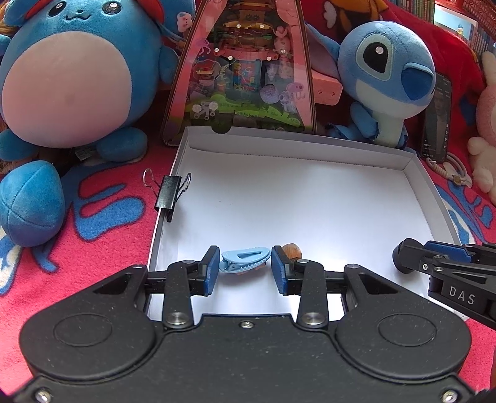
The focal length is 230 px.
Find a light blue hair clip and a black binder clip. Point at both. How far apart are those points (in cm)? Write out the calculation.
Light blue hair clip: at (245, 258), depth ≈ 15.6 cm
Black binder clip: at (169, 194), depth ≈ 16.9 cm
Difference in the image plane ≈ 7.3 cm
Depth difference = 16.9 − 15.6 = 1.3 cm
Total distance = √(difference in the image plane² + depth difference²) = √(7.3² + 1.3²) = 7.4 cm
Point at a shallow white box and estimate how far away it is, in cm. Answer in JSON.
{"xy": [309, 149], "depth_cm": 25.1}
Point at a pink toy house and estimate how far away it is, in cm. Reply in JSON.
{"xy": [245, 68], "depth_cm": 20.6}
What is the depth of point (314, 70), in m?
0.24
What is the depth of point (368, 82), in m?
0.20
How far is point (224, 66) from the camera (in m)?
0.20
